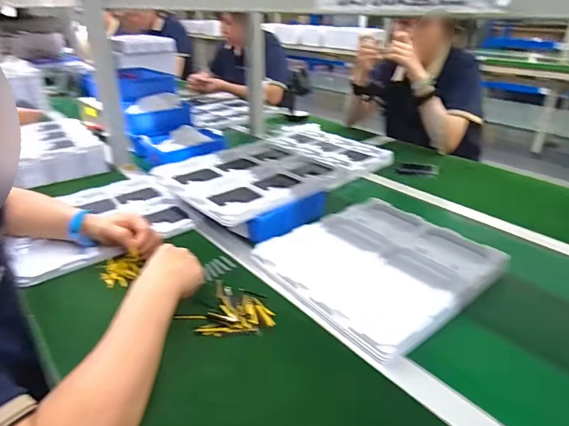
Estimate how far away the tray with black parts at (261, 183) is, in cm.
80.2
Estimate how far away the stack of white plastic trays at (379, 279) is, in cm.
63.4
